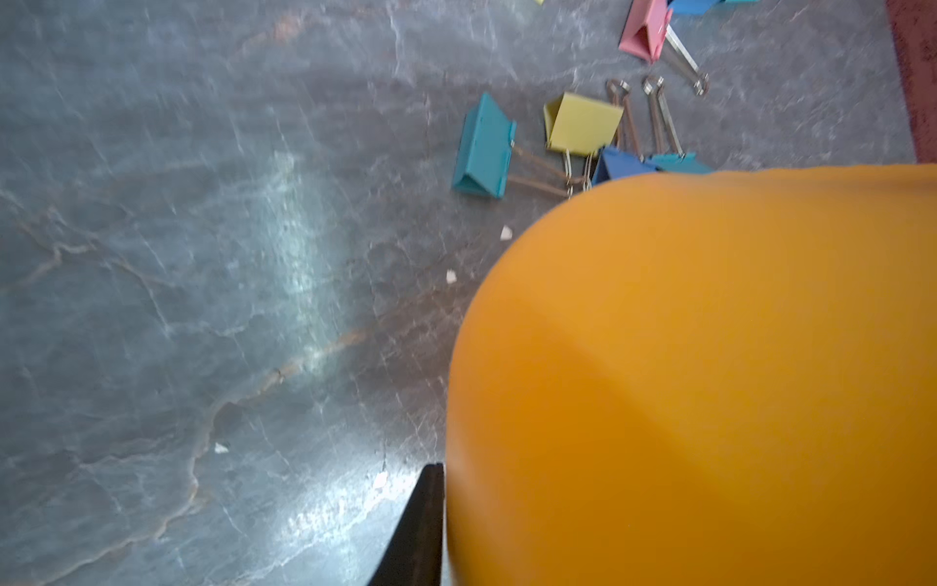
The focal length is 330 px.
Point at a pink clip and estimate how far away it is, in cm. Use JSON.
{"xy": [649, 35], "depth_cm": 26.4}
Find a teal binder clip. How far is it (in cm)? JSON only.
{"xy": [678, 161], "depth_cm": 26.4}
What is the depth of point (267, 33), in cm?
18.2
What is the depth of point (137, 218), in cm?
15.7
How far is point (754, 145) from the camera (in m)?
0.310
